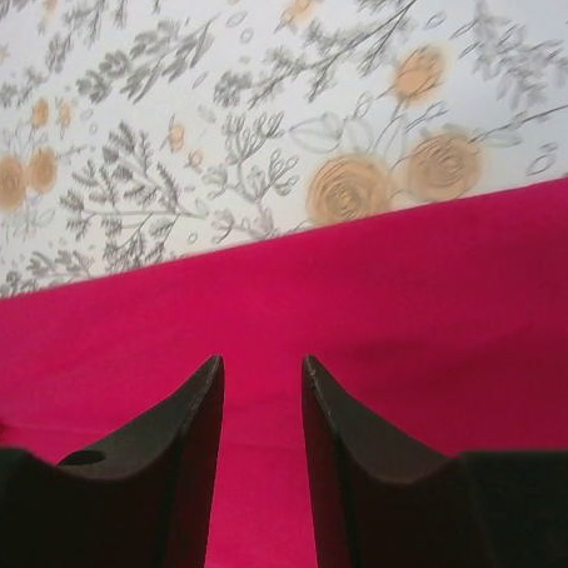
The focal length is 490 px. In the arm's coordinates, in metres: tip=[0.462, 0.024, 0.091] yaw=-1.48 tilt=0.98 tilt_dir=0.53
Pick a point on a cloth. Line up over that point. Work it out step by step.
Cloth: pixel (469, 318)
Where the gripper would land: (354, 346)
Error right in the image ≈ 0.046 m
Error up in the image ≈ 0.013 m
Image right, in the arm's axes = (cos(yaw), sin(yaw)) = (cos(-1.48), sin(-1.48)) = (0.091, -0.996)
Image up, in the arm's axes = (-sin(yaw), cos(yaw)) = (0.996, 0.091)
Move = error right × image right + error up × image up = 0.046 × (0.091, -0.996) + 0.013 × (0.996, 0.091) = (0.017, -0.045) m
New position = tip + move = (0.462, 0.024) + (0.017, -0.045) = (0.479, -0.021) m
Length of the move = √(0.017² + (-0.045)²) = 0.048 m
Lined up to begin with (within 0.02 m)? 0.048 ≥ 0.02, so no
